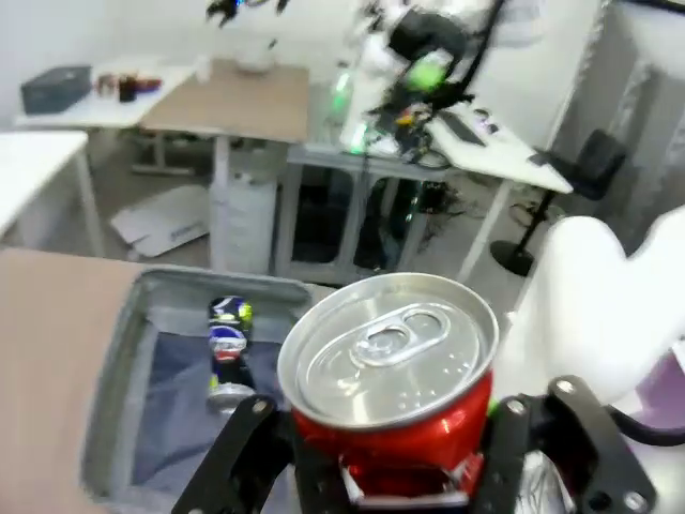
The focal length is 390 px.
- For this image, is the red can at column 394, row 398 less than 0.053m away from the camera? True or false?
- False
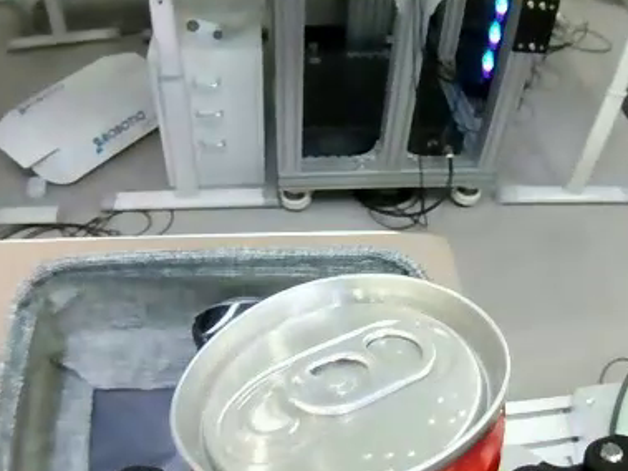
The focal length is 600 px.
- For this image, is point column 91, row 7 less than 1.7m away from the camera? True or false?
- False
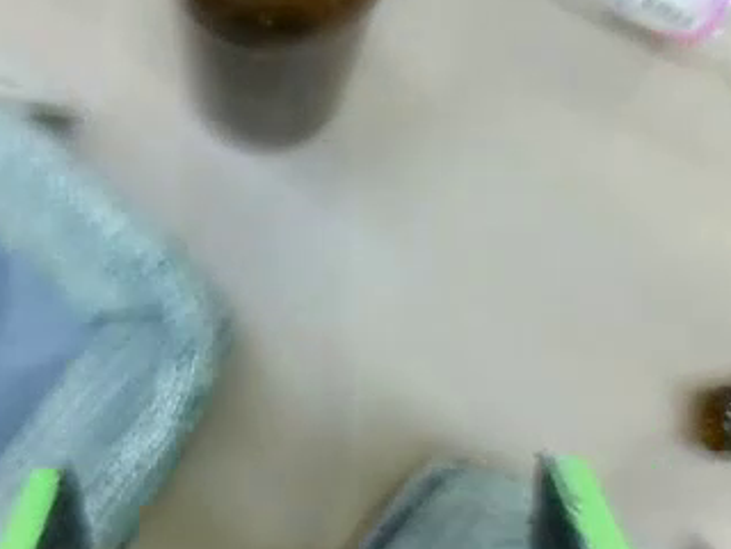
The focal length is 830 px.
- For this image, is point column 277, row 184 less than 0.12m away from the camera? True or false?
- False
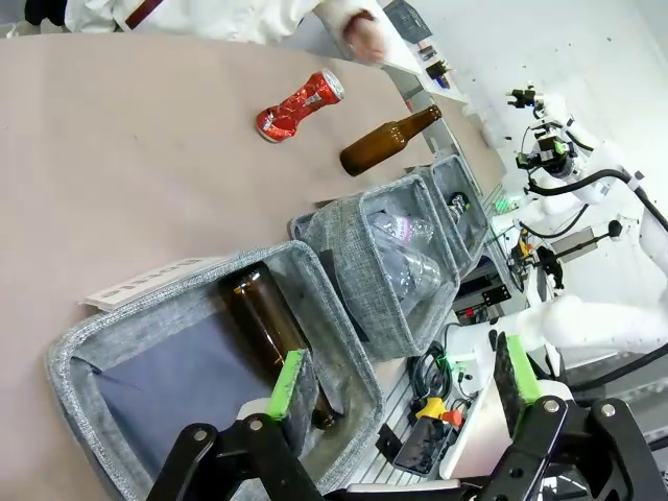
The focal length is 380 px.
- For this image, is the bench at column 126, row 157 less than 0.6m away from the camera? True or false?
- True
